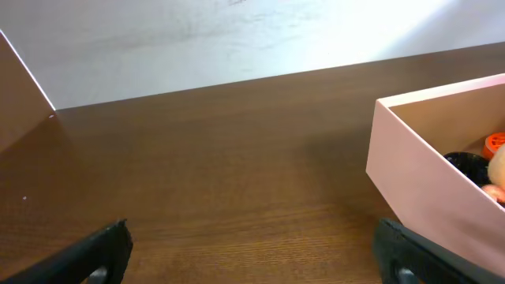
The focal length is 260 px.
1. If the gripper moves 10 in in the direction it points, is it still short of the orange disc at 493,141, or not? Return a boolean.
false
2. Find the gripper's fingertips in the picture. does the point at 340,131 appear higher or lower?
higher
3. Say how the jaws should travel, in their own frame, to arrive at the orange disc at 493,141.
11.1 in to the right, then 2.3 in down, then 7.8 in forward
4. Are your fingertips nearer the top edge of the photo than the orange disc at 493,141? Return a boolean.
false
